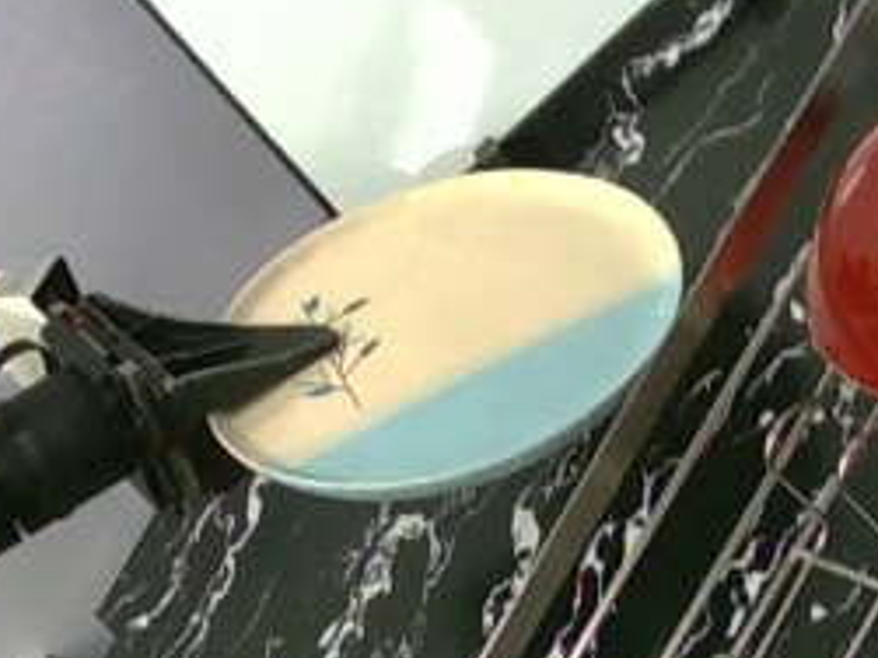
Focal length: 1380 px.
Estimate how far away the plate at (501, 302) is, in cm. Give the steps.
Real size ≈ 19.9 cm
Edge pixels: (214, 429), (675, 245)
Apparent size = √((675 − 214)² + (429 − 245)²) = 496 px
Distance from the camera = focal length × real size ÷ apparent size = 1380 × 19.9 ÷ 496 = 55.4 cm
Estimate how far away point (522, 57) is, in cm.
70.6
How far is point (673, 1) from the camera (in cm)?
67.5
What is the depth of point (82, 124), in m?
0.81
